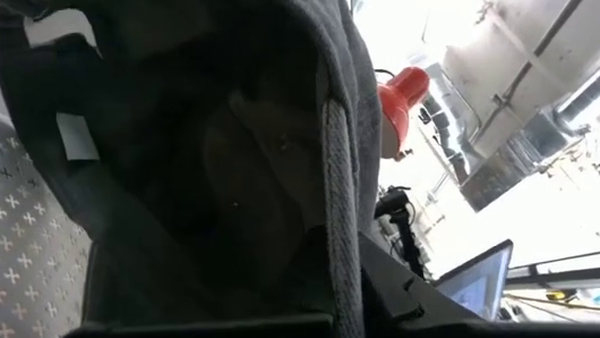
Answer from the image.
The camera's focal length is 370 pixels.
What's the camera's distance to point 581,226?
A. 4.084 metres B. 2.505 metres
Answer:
B. 2.505 metres
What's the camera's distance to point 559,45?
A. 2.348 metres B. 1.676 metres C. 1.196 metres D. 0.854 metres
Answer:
A. 2.348 metres
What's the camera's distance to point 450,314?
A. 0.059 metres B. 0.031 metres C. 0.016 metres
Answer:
A. 0.059 metres
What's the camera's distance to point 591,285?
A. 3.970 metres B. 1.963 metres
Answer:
B. 1.963 metres
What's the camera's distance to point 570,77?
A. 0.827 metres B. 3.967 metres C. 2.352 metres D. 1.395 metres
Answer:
C. 2.352 metres
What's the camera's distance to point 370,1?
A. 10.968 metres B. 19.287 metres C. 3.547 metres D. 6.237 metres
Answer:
C. 3.547 metres
